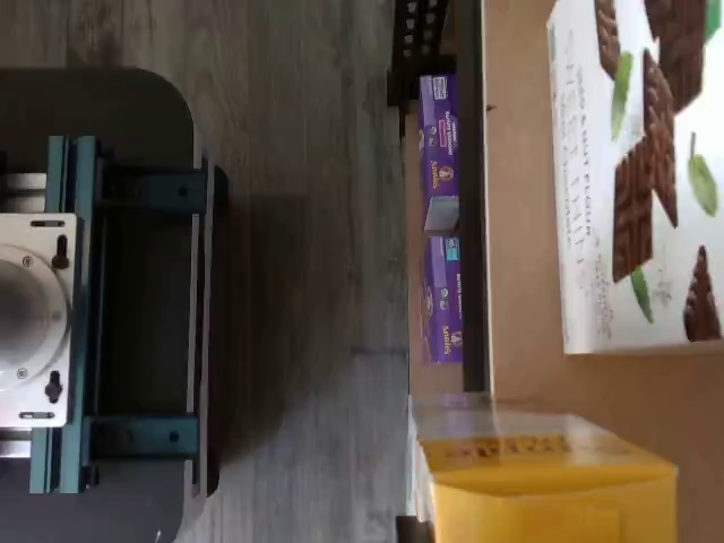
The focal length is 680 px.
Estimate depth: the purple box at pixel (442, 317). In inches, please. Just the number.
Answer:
28.7
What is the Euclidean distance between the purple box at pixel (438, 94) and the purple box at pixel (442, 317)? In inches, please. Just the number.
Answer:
9.8
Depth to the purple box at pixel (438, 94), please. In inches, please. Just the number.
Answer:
29.9
